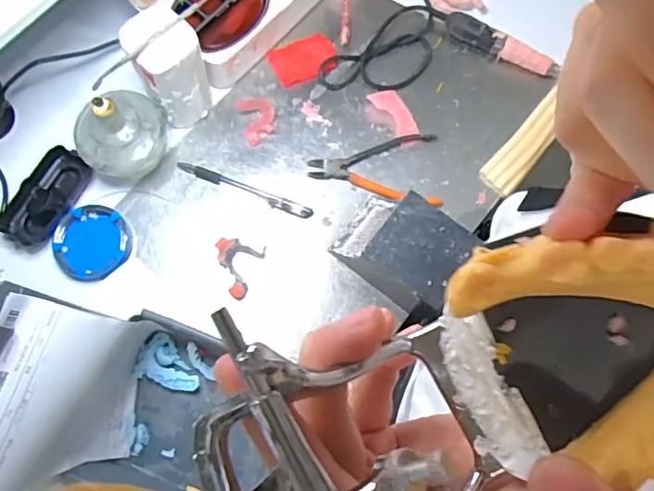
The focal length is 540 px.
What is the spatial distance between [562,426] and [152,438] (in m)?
0.468

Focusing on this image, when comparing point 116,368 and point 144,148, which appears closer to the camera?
point 116,368

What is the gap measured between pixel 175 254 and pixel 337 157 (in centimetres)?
21.0

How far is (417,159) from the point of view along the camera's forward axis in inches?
24.53

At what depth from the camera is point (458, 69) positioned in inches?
25.92

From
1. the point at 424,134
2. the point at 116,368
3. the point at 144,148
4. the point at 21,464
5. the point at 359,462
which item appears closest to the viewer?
the point at 359,462

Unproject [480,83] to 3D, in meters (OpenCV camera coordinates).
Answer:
(0.186, -0.196, 0.654)

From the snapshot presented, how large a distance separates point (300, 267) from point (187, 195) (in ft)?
0.488

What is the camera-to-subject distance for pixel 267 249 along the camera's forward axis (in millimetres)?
586

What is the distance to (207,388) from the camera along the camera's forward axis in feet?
1.758

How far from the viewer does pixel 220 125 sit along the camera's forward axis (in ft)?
2.048

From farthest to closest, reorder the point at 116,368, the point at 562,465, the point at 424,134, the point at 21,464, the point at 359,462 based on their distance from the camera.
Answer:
the point at 424,134 → the point at 116,368 → the point at 21,464 → the point at 359,462 → the point at 562,465

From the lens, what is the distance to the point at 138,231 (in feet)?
1.920

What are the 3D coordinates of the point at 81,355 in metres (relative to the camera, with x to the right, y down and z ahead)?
(-0.191, 0.085, 0.419)

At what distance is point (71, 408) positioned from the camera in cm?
43.5

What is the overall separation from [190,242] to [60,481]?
9.90 inches

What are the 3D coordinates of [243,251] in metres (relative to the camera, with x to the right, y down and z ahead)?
(-0.090, 0.006, 0.581)

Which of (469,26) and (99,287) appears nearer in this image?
(99,287)

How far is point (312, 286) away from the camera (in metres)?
0.584

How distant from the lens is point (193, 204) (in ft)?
1.947

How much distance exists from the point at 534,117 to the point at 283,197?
1.018ft

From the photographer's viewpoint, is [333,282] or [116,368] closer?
[116,368]

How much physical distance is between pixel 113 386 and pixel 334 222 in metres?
0.277
